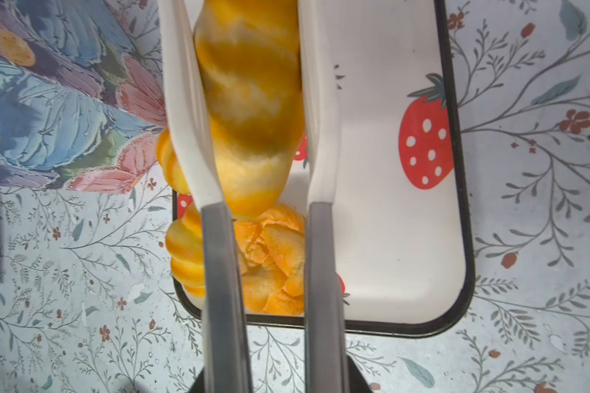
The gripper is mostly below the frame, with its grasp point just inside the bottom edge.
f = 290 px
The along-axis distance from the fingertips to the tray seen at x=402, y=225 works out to 0.134 metres.
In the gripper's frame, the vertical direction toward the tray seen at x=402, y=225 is down.
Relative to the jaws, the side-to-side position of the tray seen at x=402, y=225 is 0.096 metres to the right.
